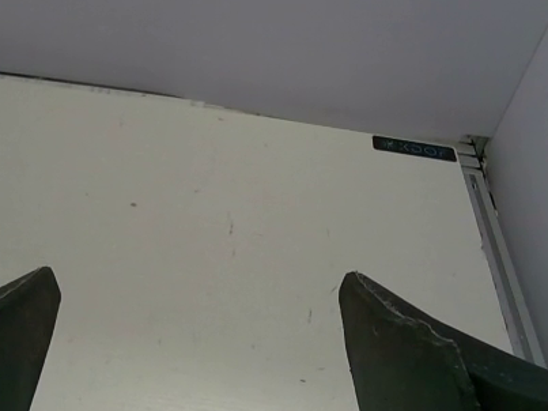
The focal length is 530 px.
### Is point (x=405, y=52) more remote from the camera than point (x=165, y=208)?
Yep.

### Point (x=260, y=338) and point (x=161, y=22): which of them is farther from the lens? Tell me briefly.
Probably point (x=161, y=22).

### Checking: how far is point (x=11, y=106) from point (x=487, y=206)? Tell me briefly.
Straight line: 62.5 cm.

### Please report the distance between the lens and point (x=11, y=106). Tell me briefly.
Around 68.7 cm.

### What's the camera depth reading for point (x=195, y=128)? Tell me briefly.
Roughly 70.0 cm from the viewpoint.

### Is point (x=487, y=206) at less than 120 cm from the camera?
Yep.

